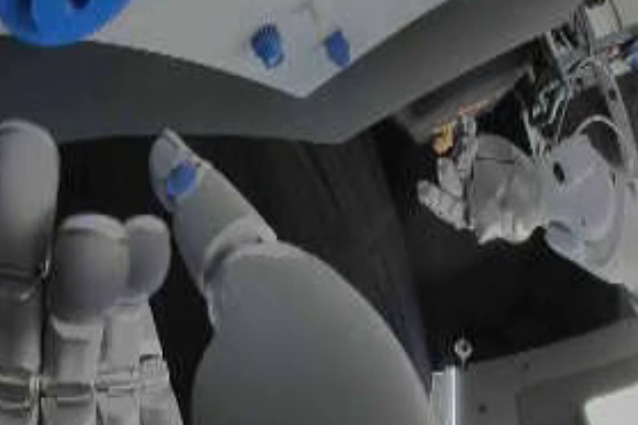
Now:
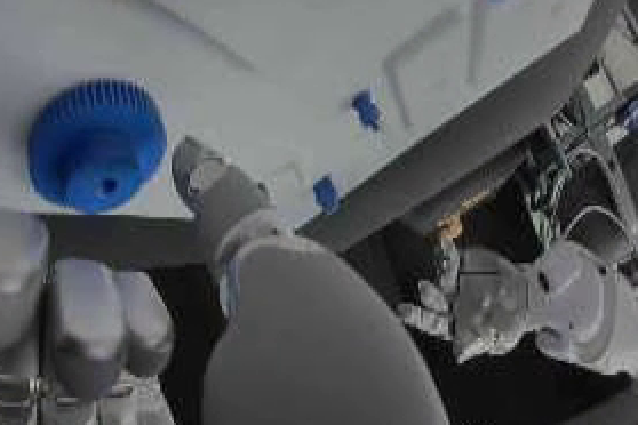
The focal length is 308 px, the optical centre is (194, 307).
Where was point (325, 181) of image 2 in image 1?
[338, 36]
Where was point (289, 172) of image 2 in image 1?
[304, 12]
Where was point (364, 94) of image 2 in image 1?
out of view
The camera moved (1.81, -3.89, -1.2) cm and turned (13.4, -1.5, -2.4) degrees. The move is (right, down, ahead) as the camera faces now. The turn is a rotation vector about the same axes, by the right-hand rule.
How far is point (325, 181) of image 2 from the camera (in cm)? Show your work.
In image 1: (338, 36)
Lens distortion: too large to triangulate
Depth ≈ 25.0 cm
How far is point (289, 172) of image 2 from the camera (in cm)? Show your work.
In image 1: (304, 12)
Lens distortion: too large to triangulate
Depth ≈ 22.3 cm
